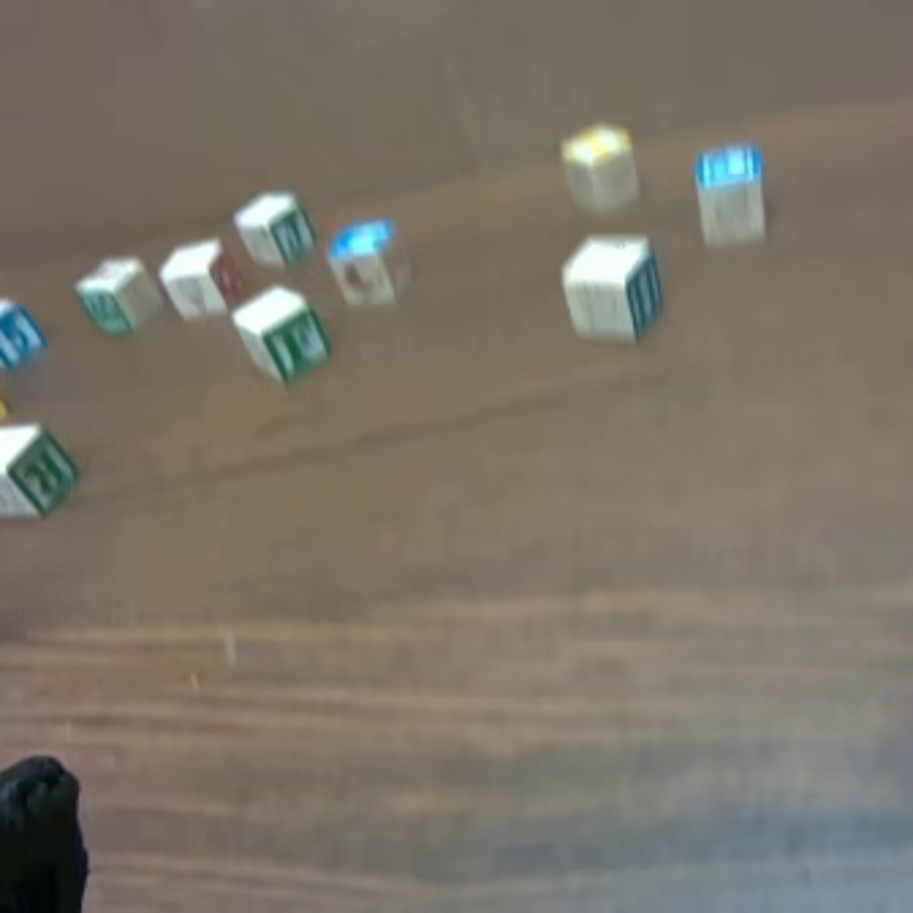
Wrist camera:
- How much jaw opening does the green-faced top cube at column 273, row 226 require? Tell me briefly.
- Maybe 4.0 cm.
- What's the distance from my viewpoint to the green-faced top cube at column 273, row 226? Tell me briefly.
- About 51.4 cm.
